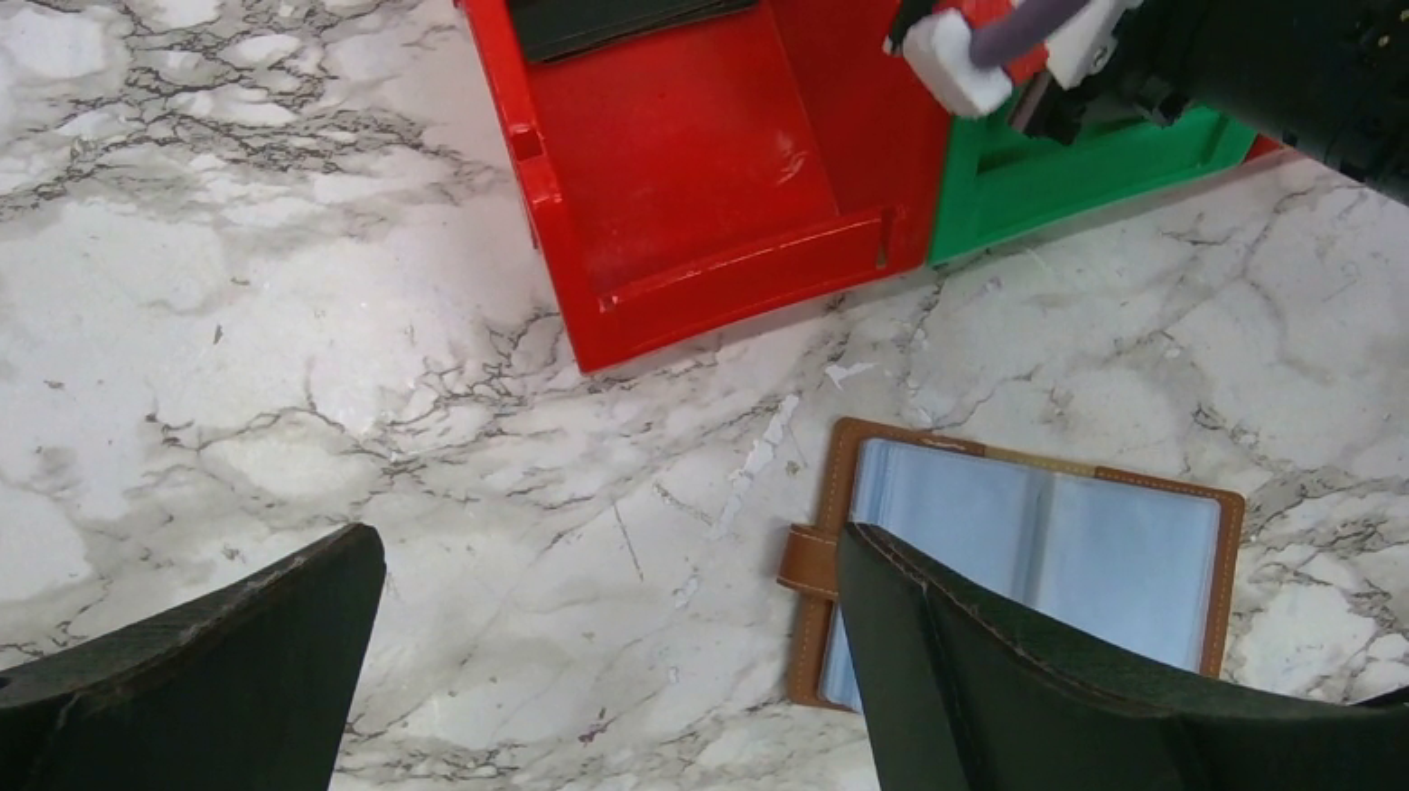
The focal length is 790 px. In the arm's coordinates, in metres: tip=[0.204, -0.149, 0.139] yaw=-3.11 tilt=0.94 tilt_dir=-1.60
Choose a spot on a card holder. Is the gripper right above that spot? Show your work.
Card holder: at (1028, 531)
Going straight down, the gripper lands at: (596, 518)
Error right in the image ≈ 0.154 m
Error up in the image ≈ -0.005 m
Image right, in the arm's axes = (cos(yaw), sin(yaw)) = (cos(-3.11), sin(-3.11)) = (-1.000, -0.032)
Image up, in the arm's axes = (-sin(yaw), cos(yaw)) = (0.032, -1.000)
Move = error right × image right + error up × image up = 0.154 × (-1.000, -0.032) + (-0.005) × (0.032, -1.000) = (-0.154, 0.000) m
Target = tip + move = (0.204, -0.149) + (-0.154, 0.000) = (0.050, -0.149) m
Length of the move = √((-0.154)² + 0.000²) = 0.154 m
Lined up (within 0.02 m)? 0.154 ≥ 0.02, so no
